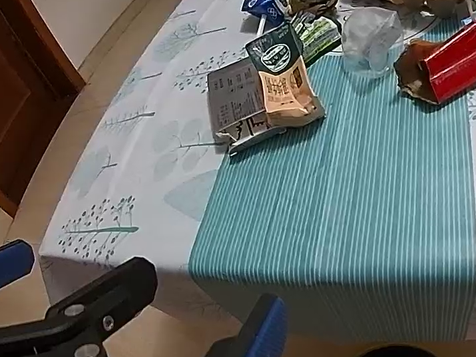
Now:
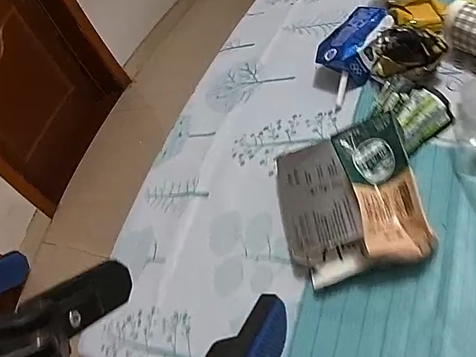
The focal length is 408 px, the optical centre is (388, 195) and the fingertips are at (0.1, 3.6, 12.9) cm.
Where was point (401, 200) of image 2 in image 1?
[294, 80]
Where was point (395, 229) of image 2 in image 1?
[288, 99]
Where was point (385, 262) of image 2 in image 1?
[282, 125]
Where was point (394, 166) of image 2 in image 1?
[290, 59]
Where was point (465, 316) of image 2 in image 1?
[344, 161]
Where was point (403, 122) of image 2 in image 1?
[303, 37]
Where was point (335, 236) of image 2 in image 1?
[247, 114]
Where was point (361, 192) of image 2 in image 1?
[265, 77]
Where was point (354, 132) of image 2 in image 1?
[262, 41]
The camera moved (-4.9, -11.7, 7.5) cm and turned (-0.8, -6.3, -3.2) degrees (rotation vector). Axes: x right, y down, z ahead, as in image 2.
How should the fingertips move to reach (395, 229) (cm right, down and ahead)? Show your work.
Match in image 1: (288, 99)
Lens distortion: small
Corrected for the turn = (288, 99) rotated by (0.8, 6.3, 3.2) degrees = (340, 91)
Disparity in y = 91 − 229 = -138 px
Pixels from centre = 91 − 195 = -104 px
Depth = (focal length × move down − pixels from centre × move ahead) ÷ disparity = (408 × (-11.7) − (-104) × 7.5) ÷ (-138) = (-4773.6 − (-780)) ÷ (-138) = -3993.6 ÷ (-138) = 28.9 cm
Right of the camera = (x − centre x) × depth ÷ focal length = (395 − 388) × 28.9 ÷ 408 = 0.5 cm
Down from the camera = (y − centre y) × depth ÷ focal length = (229 − 195) × 28.9 ÷ 408 = 2.4 cm
From the fingertips = (right, down, depth) − fingertips = (0.5, 2.4, 28.9) − (0.1, 3.6, 12.9) = (0.4, -1.2, 16.0) cm
Between the fingers? no
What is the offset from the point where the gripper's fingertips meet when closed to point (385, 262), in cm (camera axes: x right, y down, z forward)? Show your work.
Match in image 1: (282, 125)
Lens distortion: small
Corrected for the turn = (282, 125) rotated by (0.8, 6.3, 3.2) degrees = (333, 116)
Disparity in y = 116 − 262 = -146 px
Pixels from centre = 116 − 195 = -79 px
Depth = (focal length × move down − pixels from centre × move ahead) ÷ disparity = (408 × (-11.7) − (-79) × 7.5) ÷ (-146) = (-4773.6 − (-592.5)) ÷ (-146) = -4181.1 ÷ (-146) = 28.6 cm
Right of the camera = (x − centre x) × depth ÷ focal length = (385 − 388) × 28.6 ÷ 408 = -0.2 cm
Down from the camera = (y − centre y) × depth ÷ focal length = (262 − 195) × 28.6 ÷ 408 = 4.7 cm
From the fingertips = (right, down, depth) − fingertips = (-0.2, 4.7, 28.6) − (0.1, 3.6, 12.9) = (-0.3, 1.1, 15.7) cm
Between the fingers? no
